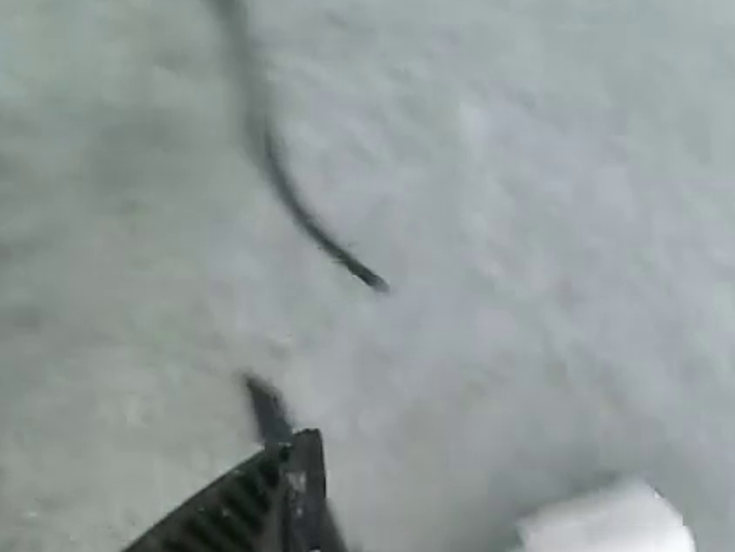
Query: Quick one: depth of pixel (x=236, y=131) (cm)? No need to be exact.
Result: Close to 23 centimeters.
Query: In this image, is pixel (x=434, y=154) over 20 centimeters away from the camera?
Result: Yep
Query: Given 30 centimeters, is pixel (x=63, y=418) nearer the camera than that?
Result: Yep
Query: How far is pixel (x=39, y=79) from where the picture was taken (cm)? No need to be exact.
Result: Its depth is about 22 centimeters.
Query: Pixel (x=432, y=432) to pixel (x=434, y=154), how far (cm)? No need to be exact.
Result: I'd say 9 centimeters.
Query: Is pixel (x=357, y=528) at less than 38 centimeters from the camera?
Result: Yep
